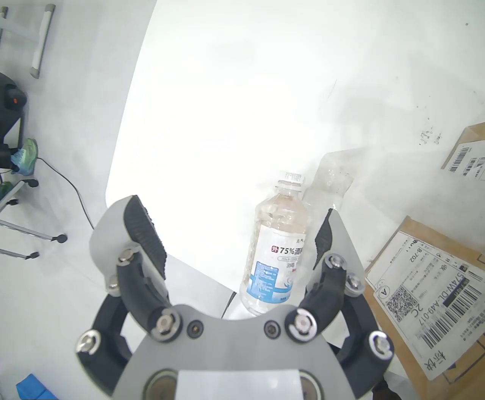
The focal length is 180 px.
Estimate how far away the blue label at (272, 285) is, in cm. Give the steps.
Physical size ≈ 5.0 cm
Edge pixels: (250, 278), (290, 291)
Size in pixels = √((290 − 250)² + (291 − 278)²) = 42 px
Distance from the camera = focal length × physical size ÷ size in pixels = 180 × 5.0 ÷ 42 = 21.4 cm
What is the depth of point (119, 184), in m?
0.314
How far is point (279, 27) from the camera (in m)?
0.211
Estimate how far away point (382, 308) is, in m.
0.180
